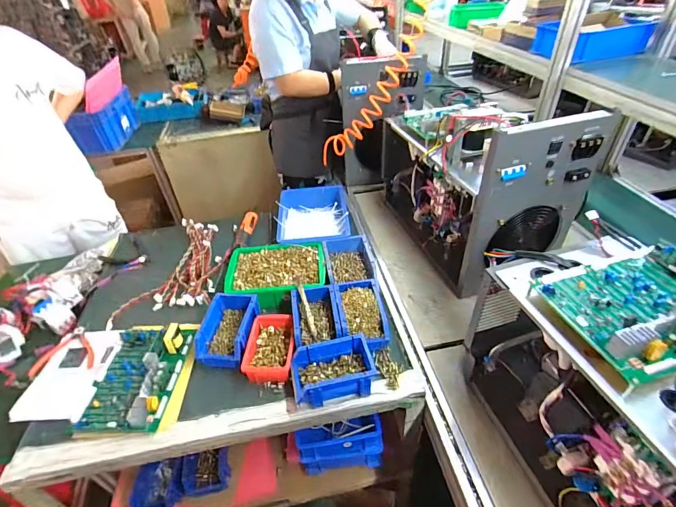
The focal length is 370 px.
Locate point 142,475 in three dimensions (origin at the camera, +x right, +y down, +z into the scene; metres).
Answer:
(-0.495, 0.562, 0.923)

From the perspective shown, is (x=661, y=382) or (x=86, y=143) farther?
(x=86, y=143)

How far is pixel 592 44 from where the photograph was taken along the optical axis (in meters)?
1.12

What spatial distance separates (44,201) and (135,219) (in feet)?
2.77

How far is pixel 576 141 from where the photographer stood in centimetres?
71.8

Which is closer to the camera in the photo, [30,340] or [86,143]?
[30,340]

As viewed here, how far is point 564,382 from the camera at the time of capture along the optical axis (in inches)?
21.57

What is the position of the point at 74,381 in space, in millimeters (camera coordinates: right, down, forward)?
(-551, 267, 764)

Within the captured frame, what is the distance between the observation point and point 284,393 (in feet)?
2.42

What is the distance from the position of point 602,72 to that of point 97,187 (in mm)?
1836

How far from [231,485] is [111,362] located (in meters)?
0.43

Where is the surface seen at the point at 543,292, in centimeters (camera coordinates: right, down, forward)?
(29.6, 5.6, 52.8)

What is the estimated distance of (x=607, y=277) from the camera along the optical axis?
539 millimetres

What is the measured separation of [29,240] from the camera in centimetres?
124.1

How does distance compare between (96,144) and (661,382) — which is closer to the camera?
(661,382)

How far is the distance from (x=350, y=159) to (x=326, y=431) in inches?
36.54

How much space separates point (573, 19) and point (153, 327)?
1364 millimetres

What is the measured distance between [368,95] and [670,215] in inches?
37.62

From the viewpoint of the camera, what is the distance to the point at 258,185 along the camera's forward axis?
1.96 metres

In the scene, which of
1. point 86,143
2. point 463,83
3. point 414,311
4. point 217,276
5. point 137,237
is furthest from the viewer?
point 463,83

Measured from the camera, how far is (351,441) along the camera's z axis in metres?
0.88

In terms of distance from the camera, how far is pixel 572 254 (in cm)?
63.3

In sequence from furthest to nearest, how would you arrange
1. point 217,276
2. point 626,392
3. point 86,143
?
point 86,143
point 217,276
point 626,392
